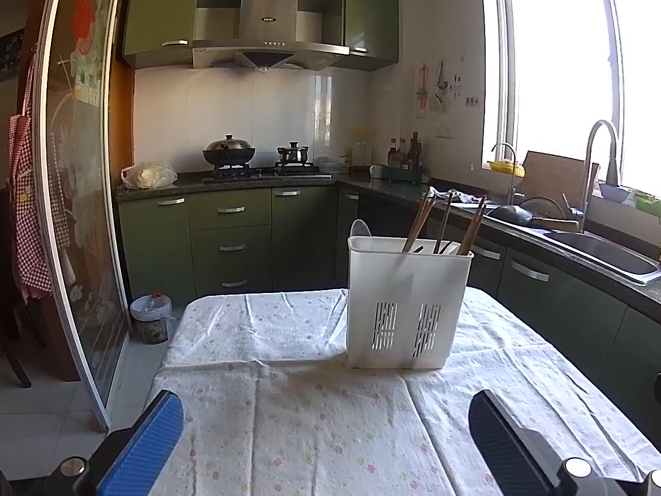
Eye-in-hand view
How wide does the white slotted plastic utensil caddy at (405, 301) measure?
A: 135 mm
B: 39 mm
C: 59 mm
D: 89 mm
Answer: A
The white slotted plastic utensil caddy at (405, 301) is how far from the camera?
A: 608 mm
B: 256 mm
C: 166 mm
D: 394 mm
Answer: D
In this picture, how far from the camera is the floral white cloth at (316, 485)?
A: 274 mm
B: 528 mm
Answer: A
